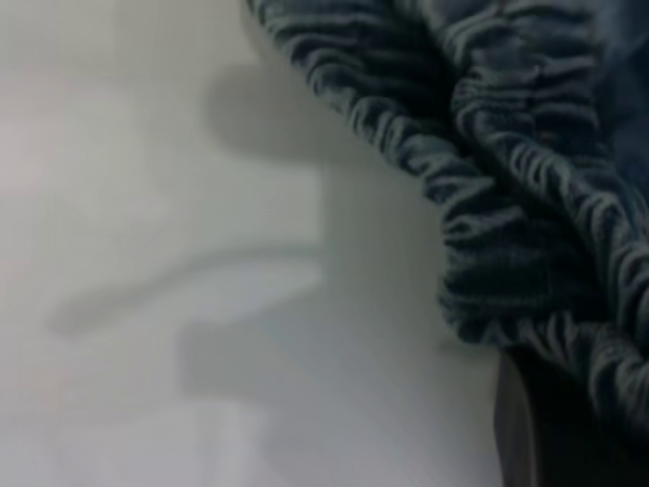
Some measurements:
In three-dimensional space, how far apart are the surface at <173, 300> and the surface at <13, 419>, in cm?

5.3

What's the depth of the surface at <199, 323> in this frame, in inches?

6.8

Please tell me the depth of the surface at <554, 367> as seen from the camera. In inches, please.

4.6

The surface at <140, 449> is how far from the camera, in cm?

17.3

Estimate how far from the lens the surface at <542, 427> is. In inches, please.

3.8

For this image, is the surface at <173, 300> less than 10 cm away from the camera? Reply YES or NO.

NO

